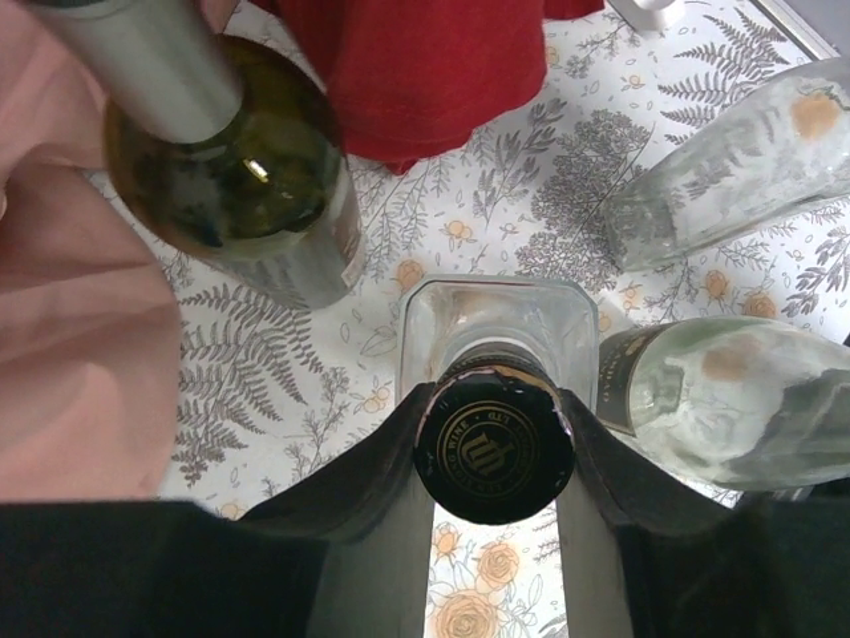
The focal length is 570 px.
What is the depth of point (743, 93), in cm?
43.8
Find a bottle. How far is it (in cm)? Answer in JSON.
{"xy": [221, 136], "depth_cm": 15.3}
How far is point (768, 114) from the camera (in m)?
0.24
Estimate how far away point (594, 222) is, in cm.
40.6
